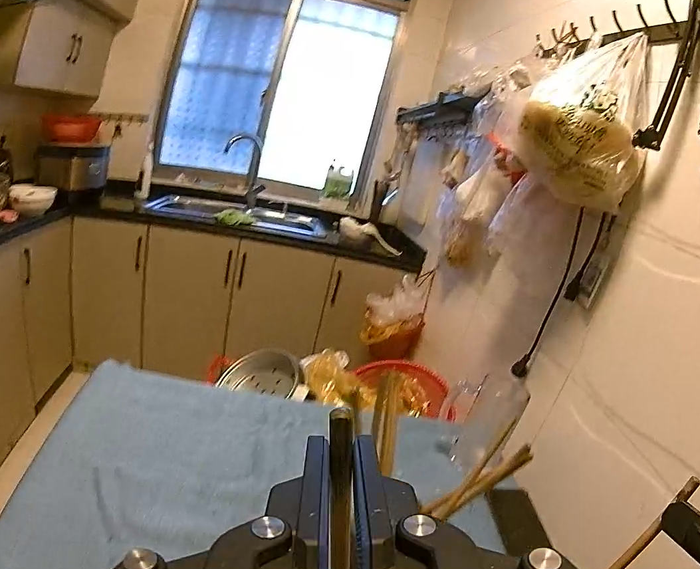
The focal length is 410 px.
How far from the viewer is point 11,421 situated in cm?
101.9

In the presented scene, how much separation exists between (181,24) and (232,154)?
806 millimetres

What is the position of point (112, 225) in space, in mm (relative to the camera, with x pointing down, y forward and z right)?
(-261, 1391, -913)

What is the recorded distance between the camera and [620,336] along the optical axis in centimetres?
57.6

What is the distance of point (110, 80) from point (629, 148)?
218.9 centimetres

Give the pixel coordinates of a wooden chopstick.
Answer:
[340, 552]

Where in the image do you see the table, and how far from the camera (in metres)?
(175, 458), 0.447 metres

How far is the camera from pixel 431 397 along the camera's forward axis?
41.37 inches

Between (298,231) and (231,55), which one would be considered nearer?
(298,231)

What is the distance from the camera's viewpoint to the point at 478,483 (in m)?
0.331

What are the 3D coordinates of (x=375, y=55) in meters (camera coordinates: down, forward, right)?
(-1.231, 1.936, 0.142)

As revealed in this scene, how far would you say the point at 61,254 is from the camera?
1.320 m

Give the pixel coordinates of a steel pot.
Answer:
[262, 372]

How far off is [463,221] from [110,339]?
1472mm

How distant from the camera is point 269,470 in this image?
0.483 meters

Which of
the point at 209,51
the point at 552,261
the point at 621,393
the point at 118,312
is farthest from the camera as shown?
the point at 209,51

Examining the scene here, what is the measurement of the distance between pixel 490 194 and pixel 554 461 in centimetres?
66.1

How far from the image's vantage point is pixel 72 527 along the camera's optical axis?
0.295m

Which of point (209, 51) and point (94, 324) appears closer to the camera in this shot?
point (94, 324)

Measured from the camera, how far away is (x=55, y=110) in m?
1.543
